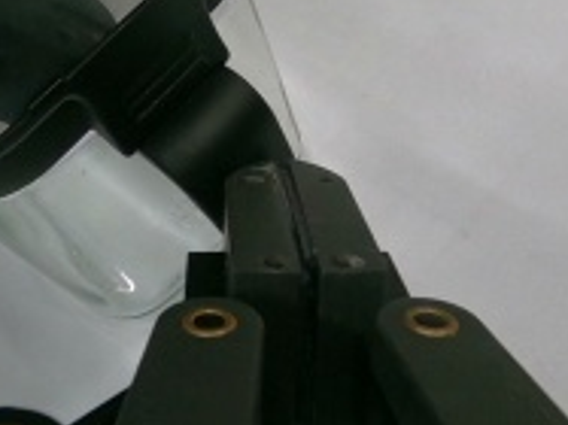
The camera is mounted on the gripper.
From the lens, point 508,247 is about 15.4cm away.
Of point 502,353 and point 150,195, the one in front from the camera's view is point 502,353.
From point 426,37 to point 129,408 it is 15.5cm.
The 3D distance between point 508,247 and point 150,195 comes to 9.3cm.
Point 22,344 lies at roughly 16.9cm from the camera.
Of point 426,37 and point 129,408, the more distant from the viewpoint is point 426,37.
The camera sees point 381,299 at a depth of 7.6cm.
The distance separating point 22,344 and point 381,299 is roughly 12.4cm.
